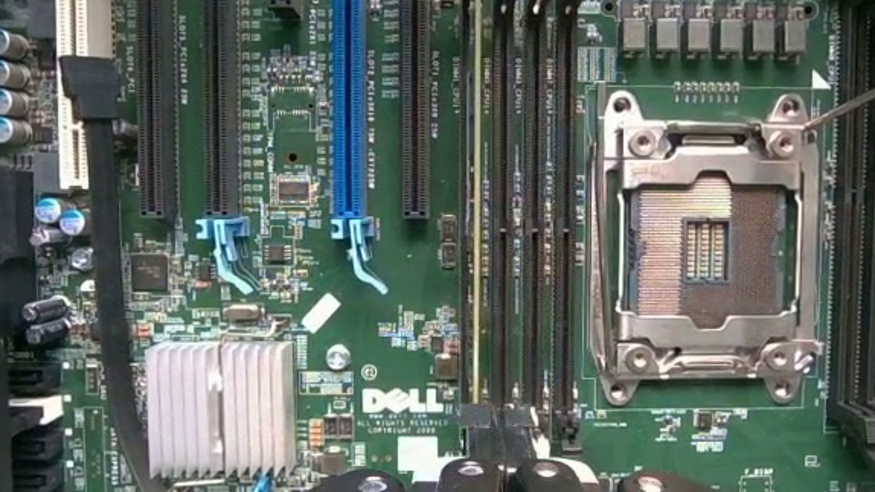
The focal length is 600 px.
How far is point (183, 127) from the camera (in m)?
0.194
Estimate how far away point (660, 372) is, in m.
0.196
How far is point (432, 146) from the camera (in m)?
0.197
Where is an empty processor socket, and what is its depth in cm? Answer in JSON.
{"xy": [708, 242], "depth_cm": 19.8}
